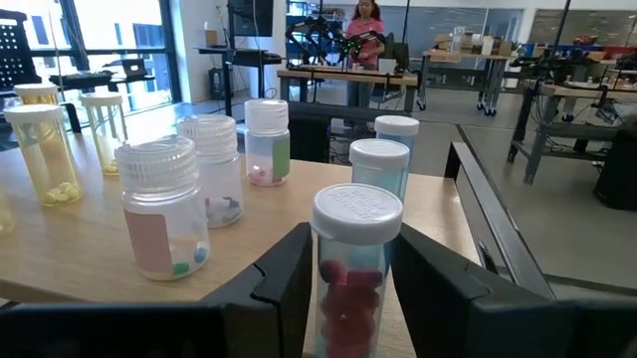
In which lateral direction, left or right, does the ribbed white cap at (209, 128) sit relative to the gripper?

Left for the ribbed white cap at (209, 128).

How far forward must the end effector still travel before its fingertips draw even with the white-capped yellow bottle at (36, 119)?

I'd say 0.088 m.

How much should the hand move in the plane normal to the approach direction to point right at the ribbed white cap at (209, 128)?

Aligning the claw with the ribbed white cap at (209, 128) in the gripper frame takes 0.073 m to the left and 0.020 m up.

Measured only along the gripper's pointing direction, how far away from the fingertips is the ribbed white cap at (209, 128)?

About 0.078 m.

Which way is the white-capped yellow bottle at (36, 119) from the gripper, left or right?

Left, as far as I can tell.

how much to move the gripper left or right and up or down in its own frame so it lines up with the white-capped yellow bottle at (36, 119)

The gripper should go 0.177 m to the left and 0.023 m up.

